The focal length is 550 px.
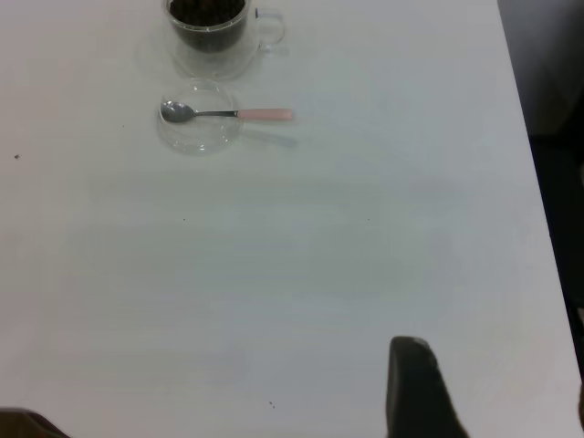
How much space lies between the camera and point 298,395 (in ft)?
1.45

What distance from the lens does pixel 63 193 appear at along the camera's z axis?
20.49 inches

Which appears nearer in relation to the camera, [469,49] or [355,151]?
[355,151]

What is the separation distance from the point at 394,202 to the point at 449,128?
105mm

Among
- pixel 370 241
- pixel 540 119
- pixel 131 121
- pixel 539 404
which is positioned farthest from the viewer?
pixel 540 119

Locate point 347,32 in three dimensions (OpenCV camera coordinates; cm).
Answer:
(6.6, -21.2, 61.7)

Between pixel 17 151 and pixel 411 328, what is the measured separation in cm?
40.4

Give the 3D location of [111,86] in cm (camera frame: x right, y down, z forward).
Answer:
(-18.1, -14.3, 57.8)

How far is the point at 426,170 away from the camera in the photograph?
21.11 inches

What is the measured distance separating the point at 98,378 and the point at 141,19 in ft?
1.29

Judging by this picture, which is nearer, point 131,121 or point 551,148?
point 131,121

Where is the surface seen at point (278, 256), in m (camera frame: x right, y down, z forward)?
(-0.007, 0.029, 0.494)

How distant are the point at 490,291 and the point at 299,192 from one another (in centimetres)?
19.1

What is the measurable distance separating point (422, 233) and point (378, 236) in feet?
0.13

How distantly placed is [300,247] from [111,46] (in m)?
0.31

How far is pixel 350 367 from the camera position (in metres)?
0.45

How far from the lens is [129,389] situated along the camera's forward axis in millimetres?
442

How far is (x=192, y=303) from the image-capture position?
474 mm

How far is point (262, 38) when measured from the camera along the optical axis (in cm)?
61.2

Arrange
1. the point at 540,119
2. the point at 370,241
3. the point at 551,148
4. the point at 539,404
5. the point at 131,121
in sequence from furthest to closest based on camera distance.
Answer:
the point at 540,119 > the point at 551,148 > the point at 131,121 > the point at 370,241 > the point at 539,404

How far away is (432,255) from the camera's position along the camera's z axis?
0.49 meters

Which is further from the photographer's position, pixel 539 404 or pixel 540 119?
pixel 540 119

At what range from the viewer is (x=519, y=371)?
450 millimetres
